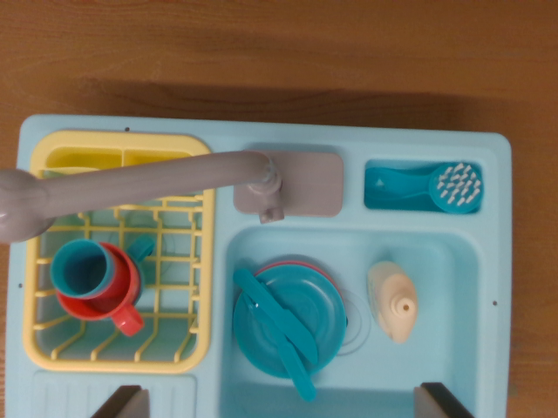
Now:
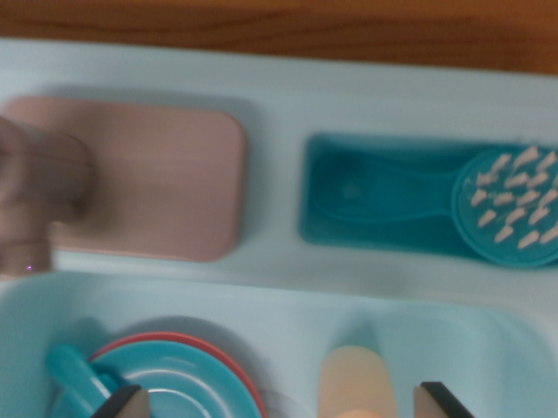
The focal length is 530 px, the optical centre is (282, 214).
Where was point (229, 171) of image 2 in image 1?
[338, 178]
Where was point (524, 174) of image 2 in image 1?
[458, 174]
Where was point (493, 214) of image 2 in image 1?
[446, 192]
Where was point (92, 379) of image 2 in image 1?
[258, 284]
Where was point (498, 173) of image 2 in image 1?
[447, 175]
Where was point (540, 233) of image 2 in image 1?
[465, 198]
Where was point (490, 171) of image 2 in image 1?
[444, 173]
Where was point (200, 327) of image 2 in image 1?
[303, 259]
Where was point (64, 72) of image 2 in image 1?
[259, 138]
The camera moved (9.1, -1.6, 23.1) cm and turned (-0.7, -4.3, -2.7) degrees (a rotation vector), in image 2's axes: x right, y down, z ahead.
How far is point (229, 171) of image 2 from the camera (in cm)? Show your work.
Match in image 1: (338, 178)
Lens distortion: small
With the camera's turn undone = (338, 178) rotated by (0.7, 4.3, 2.7) degrees = (380, 175)
Shift in x = 380 - 229 = 151 px
Pixels from centre = 380 - 282 = 98 px
Depth = (focal length * move right - pixels from centre * move ahead) / shift = (530 * 9.1 - 98 * 23.1) / 151 = (4823 - 2263.8) / 151 = 2559.2 / 151 = 16.9 cm
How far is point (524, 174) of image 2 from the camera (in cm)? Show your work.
Match in image 1: (458, 174)
Lens distortion: small
With the camera's turn undone = (458, 174) rotated by (0.7, 4.3, 2.7) degrees = (505, 176)
Shift in x = 505 - 524 = -19 px
Pixels from centre = 505 - 282 = 223 px
Depth = (focal length * move right - pixels from centre * move ahead) / shift = (530 * 9.1 - 223 * 23.1) / (-19) = (4823 - 5151.3) / (-19) = -328.3 / (-19) = 17.3 cm
